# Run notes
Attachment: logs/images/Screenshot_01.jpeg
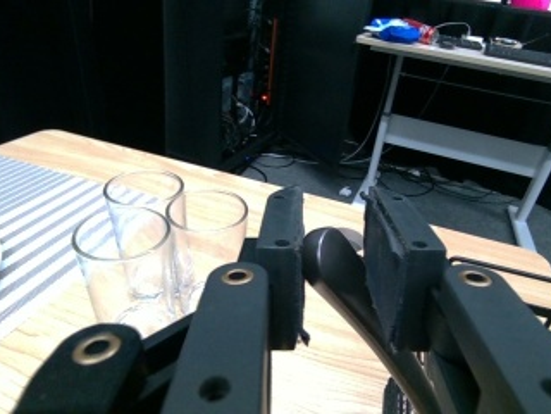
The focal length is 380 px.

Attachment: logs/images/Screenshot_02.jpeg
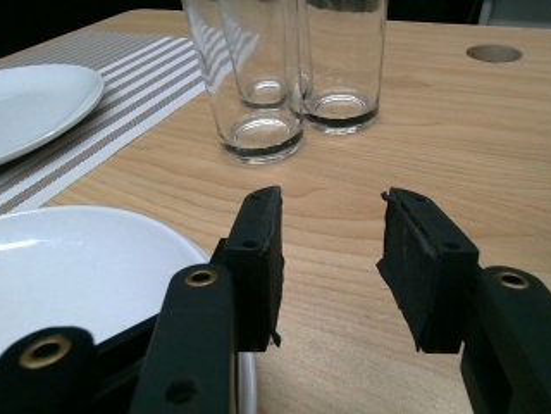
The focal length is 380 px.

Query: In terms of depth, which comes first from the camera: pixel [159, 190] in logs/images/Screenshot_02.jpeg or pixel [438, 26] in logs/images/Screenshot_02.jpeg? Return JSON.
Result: {"value": "pixel [159, 190] in logs/images/Screenshot_02.jpeg"}
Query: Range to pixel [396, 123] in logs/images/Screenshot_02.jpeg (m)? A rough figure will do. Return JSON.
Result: {"value_m": 0.3}
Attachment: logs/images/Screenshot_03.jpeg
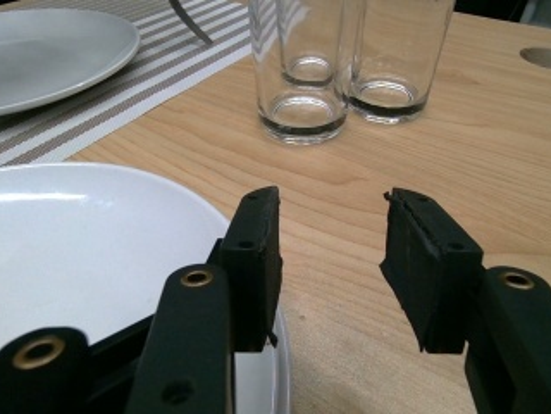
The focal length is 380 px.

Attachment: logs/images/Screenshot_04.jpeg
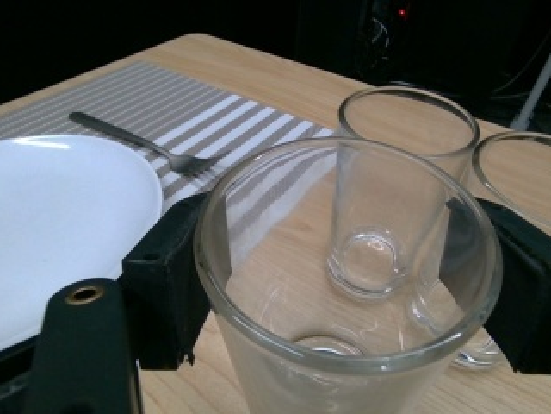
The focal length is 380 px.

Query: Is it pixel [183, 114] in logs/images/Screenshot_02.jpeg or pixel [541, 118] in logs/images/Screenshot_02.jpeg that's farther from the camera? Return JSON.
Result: {"value": "pixel [183, 114] in logs/images/Screenshot_02.jpeg"}
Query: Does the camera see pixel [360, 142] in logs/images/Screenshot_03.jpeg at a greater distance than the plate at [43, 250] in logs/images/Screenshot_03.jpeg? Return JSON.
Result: {"value": true}
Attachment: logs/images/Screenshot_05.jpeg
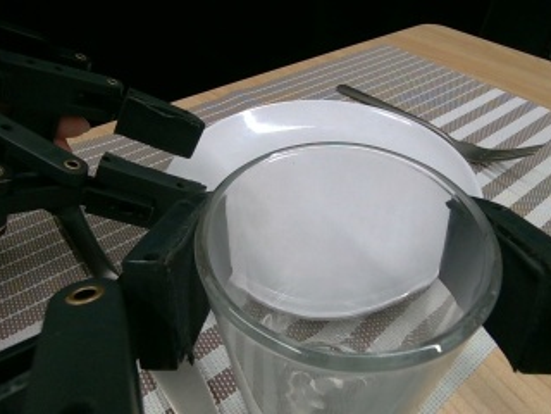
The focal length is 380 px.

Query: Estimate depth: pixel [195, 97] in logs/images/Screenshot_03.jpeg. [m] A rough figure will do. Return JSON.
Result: {"value_m": 0.3}
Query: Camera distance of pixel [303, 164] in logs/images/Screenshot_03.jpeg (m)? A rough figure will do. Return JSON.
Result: {"value_m": 0.2}
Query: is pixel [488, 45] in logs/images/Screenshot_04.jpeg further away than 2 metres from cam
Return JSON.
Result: {"value": false}
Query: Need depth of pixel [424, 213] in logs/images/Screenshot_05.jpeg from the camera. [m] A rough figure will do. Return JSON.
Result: {"value_m": 0.1}
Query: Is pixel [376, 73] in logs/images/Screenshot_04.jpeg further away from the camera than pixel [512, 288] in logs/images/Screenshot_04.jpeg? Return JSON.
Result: {"value": true}
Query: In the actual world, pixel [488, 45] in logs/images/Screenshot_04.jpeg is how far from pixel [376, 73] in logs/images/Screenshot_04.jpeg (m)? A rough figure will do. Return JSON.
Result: {"value_m": 0.5}
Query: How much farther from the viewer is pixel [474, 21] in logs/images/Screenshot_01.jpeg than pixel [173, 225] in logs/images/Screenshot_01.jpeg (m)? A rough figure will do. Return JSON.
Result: {"value_m": 1.3}
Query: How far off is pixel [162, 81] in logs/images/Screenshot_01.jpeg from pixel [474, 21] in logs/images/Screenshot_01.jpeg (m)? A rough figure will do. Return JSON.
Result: {"value_m": 1.4}
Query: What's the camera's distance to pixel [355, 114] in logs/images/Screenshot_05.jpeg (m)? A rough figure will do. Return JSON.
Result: {"value_m": 0.3}
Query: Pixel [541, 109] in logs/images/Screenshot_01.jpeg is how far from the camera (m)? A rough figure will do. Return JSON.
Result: {"value_m": 1.6}
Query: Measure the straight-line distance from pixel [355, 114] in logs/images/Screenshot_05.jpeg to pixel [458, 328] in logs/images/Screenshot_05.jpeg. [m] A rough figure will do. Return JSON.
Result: {"value_m": 0.3}
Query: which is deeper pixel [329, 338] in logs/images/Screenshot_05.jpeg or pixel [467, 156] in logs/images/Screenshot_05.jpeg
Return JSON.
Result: {"value": "pixel [467, 156] in logs/images/Screenshot_05.jpeg"}
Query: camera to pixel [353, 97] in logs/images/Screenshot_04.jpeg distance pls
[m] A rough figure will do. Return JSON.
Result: {"value_m": 0.2}
